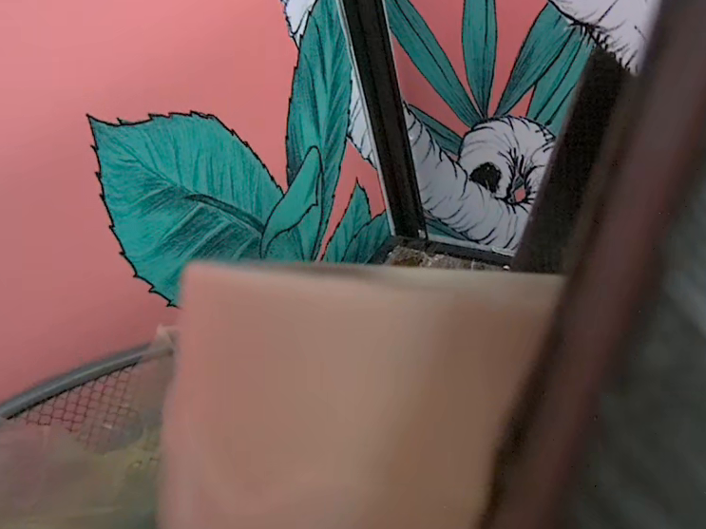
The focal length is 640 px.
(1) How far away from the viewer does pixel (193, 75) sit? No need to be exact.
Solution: 23 in.
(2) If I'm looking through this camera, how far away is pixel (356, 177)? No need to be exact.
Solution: 30 in.
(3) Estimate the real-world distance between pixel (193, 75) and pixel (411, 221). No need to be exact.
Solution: 13 in.
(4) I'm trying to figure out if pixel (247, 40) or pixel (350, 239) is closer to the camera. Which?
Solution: Pixel (247, 40).
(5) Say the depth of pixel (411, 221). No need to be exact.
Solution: 33 in.
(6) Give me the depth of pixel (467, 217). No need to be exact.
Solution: 32 in.
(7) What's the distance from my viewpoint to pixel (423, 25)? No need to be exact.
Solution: 27 in.
